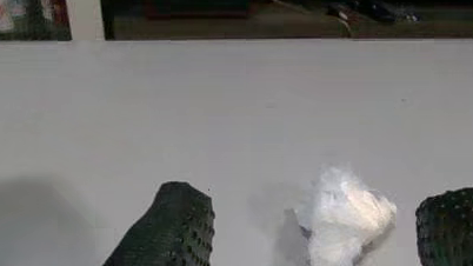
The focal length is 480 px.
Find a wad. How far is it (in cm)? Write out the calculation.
Pixel: (339, 219)
Opposite edges: (309, 264), (366, 187)
Apparent size = sqrt((366 - 309)^2 + (264 - 187)^2) = 96 px
Actual size ≈ 5.2 cm
Distance = focal length * actual size / apparent size = 480 * 5.2 / 96 = 26.0 cm
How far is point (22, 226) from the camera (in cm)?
27.9
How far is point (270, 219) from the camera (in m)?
0.30
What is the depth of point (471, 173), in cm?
36.5
